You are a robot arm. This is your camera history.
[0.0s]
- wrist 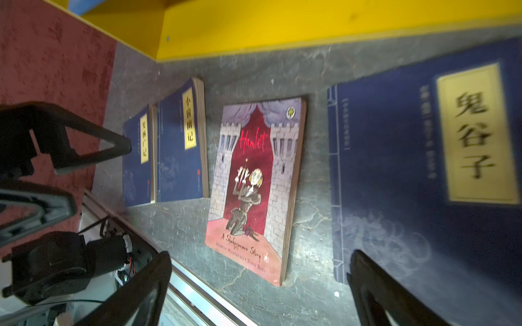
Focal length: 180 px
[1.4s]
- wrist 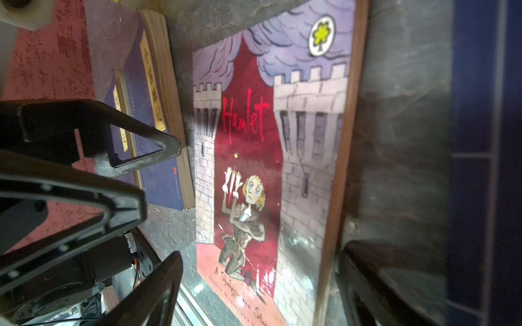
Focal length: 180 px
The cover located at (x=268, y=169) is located 4.8 cm from the end effector's fingertips.
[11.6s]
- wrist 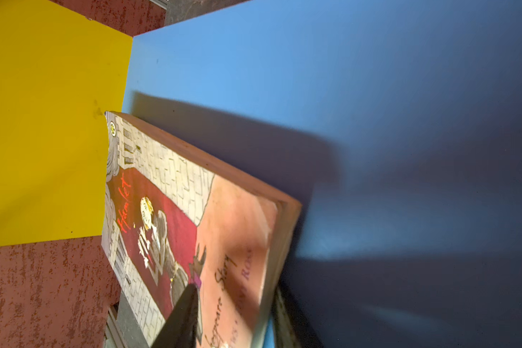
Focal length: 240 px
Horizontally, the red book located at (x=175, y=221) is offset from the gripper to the left.
